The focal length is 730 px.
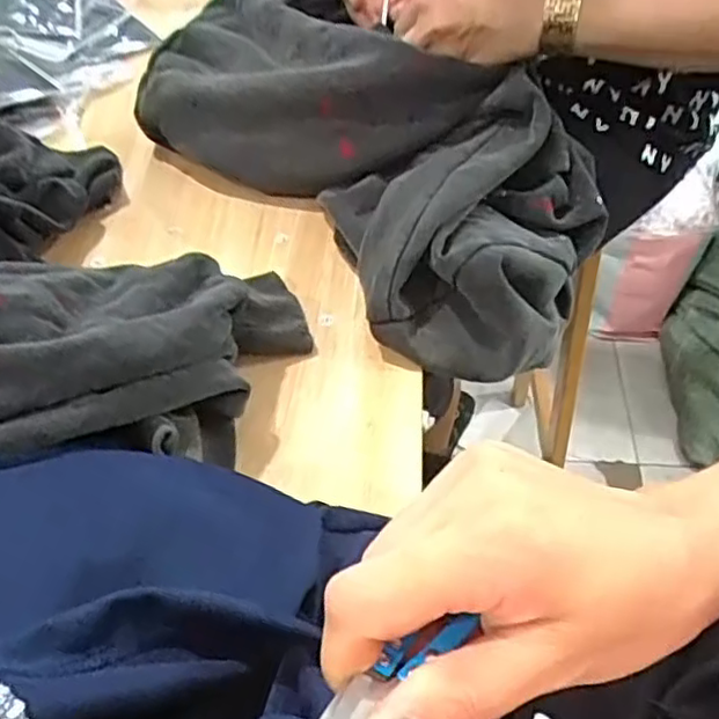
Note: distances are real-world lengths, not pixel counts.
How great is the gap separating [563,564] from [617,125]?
555mm

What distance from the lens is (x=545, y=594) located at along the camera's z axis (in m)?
0.178

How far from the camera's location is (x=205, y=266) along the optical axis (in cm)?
49.8

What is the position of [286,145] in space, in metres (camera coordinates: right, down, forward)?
(-0.057, -0.168, 0.586)

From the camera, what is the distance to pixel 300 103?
56.9 centimetres

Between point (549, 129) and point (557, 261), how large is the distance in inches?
4.11

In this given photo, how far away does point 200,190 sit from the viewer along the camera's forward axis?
62.8 centimetres

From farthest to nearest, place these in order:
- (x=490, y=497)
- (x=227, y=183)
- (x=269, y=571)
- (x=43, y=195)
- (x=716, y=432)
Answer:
1. (x=716, y=432)
2. (x=227, y=183)
3. (x=43, y=195)
4. (x=269, y=571)
5. (x=490, y=497)

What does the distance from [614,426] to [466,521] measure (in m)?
1.311

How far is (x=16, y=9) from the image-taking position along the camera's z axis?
74.0 centimetres

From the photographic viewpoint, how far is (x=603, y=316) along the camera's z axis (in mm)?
1521

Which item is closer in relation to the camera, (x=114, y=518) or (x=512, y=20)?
(x=114, y=518)

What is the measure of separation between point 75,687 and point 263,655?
0.200 ft

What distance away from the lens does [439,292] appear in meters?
0.522

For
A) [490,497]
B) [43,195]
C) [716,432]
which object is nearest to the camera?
[490,497]

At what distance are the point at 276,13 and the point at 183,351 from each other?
35.9 centimetres

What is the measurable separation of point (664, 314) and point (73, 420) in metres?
1.387

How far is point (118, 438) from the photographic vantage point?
0.379 meters

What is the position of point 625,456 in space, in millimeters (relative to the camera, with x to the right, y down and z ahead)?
(506, 185, 1369)

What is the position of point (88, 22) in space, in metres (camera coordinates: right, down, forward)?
(-0.271, -0.337, 0.760)

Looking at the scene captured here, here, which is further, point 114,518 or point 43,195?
point 43,195

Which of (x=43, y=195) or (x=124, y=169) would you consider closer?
(x=43, y=195)

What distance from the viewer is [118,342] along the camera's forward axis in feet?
1.226
